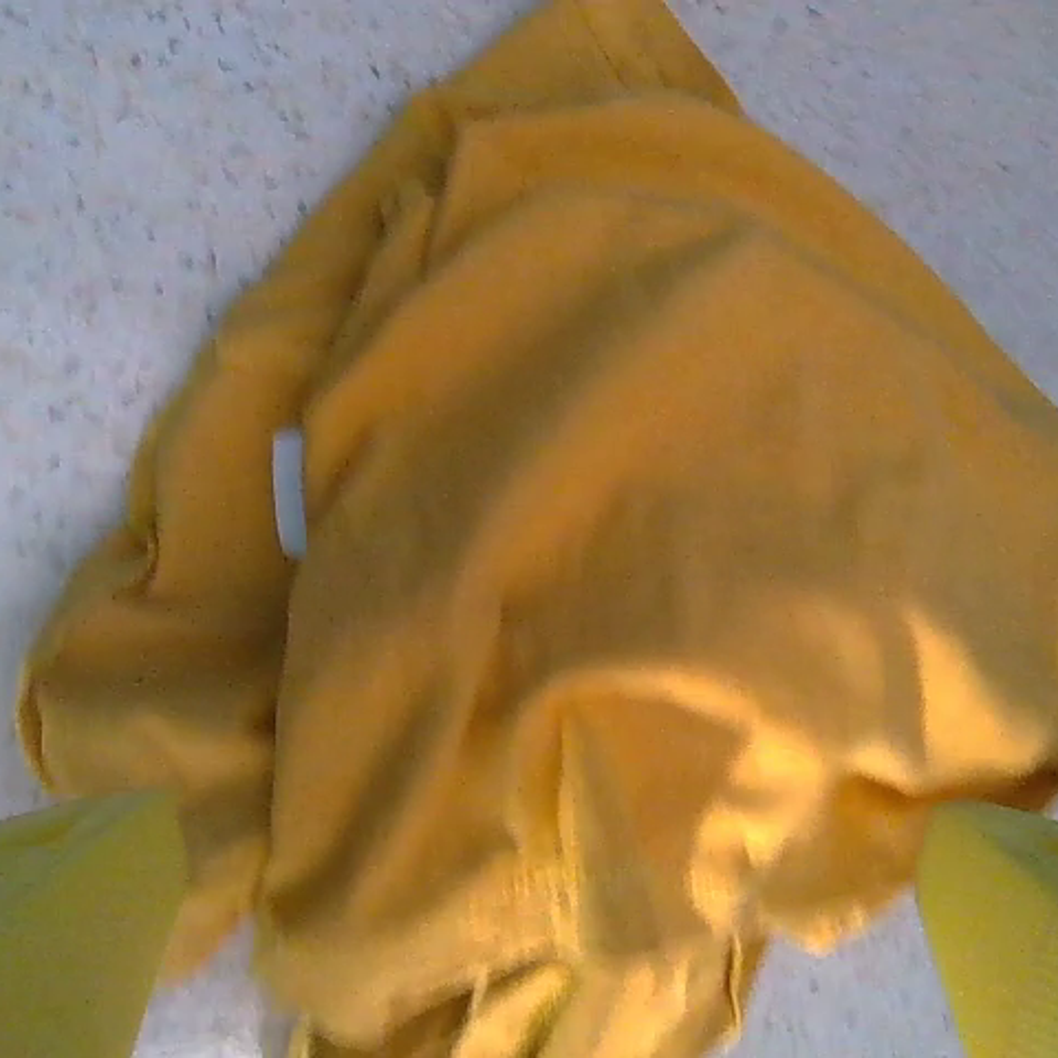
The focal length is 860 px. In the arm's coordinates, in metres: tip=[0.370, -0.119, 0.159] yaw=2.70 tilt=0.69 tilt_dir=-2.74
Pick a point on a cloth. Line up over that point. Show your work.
Cloth: pixel (708, 567)
Spot straight below the gripper: (332, 707)
Offset right in the image ≈ 0.081 m
Offset up in the image ≈ 0.027 m
Image right, in the arm's axes = (cos(yaw), sin(yaw)) = (cos(2.70), sin(2.70)) = (-0.904, 0.427)
Image up, in the arm's axes = (-sin(yaw), cos(yaw)) = (-0.427, -0.904)
Move = offset right × image right + offset up × image up = 0.081 × (-0.904, 0.427) + 0.027 × (-0.427, -0.904) = (-0.085, 0.010) m
Target = tip + move = (0.370, -0.119) + (-0.085, 0.010) = (0.285, -0.109) m
Distance to move = √((-0.085)² + 0.010²) = 0.086 m
Lined up already (within 0.02 m)? 0.086 ≥ 0.02, so no
